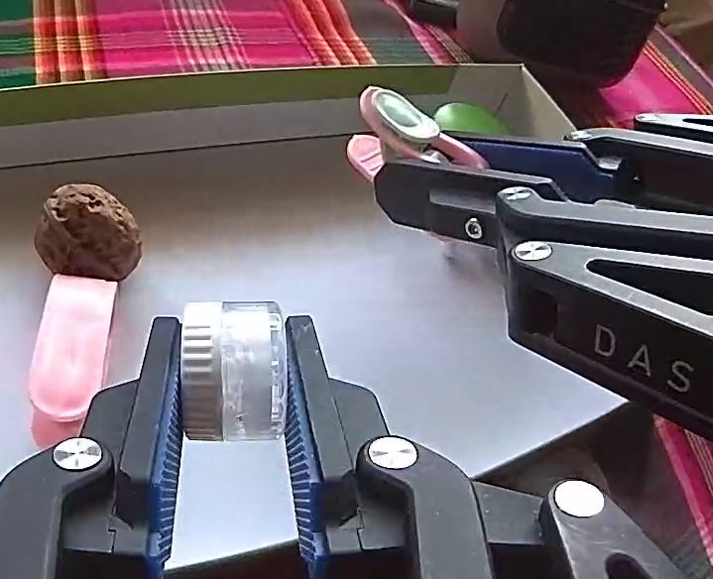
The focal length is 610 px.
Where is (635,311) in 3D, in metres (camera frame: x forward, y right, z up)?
(0.091, 0.045, -0.005)

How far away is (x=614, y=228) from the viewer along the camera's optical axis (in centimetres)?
11.2

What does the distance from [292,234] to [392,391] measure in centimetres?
6.4

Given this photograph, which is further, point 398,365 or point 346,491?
point 398,365

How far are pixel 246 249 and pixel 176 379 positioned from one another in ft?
0.341

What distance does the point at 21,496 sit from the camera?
0.217 feet

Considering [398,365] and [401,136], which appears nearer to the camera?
[401,136]

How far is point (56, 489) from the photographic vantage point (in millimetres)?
69

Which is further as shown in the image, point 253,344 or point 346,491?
point 253,344

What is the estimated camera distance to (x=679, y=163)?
5.87 inches

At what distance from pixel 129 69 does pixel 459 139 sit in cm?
14.5

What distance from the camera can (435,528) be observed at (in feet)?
0.233

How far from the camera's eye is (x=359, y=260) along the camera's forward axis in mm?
212

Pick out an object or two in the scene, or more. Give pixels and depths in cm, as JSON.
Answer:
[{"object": "ribbed silver lid", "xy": [204, 372], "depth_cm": 10.4}, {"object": "pink clip", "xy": [71, 351], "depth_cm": 13.6}, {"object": "brown walnut", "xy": [87, 233], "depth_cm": 15.5}]

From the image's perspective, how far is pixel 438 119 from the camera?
0.218 metres

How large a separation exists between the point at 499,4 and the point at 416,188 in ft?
0.562

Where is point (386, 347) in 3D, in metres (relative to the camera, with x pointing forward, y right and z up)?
(0.197, 0.010, -0.019)

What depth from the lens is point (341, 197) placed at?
0.225 metres
